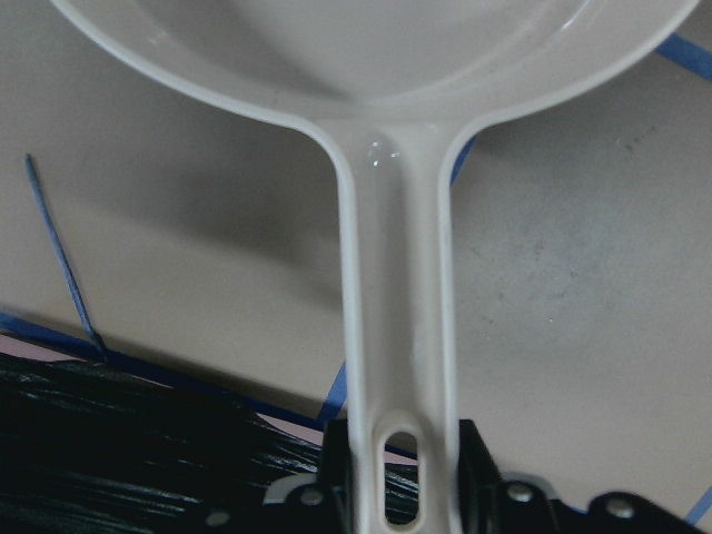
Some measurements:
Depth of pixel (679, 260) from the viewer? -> Around 25.6cm
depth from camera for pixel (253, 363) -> Around 26.8cm
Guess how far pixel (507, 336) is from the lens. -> Around 26.7cm
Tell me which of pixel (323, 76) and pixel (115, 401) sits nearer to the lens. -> Pixel (323, 76)
